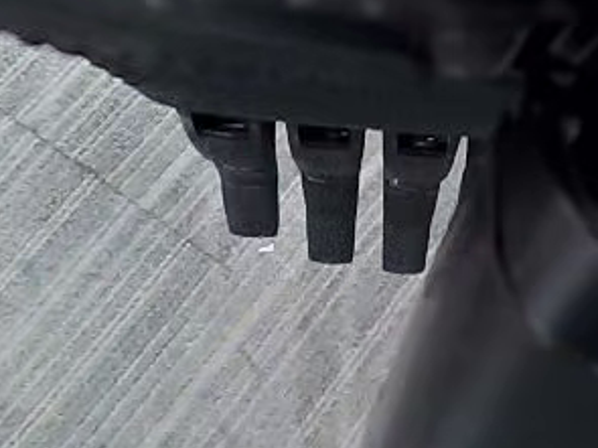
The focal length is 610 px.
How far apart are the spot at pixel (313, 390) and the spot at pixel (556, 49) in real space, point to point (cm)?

63.1 cm

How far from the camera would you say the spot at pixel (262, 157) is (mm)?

126 mm

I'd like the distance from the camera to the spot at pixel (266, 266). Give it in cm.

70.0 cm

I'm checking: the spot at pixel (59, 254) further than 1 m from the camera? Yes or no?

No

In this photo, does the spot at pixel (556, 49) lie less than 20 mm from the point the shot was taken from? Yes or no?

No

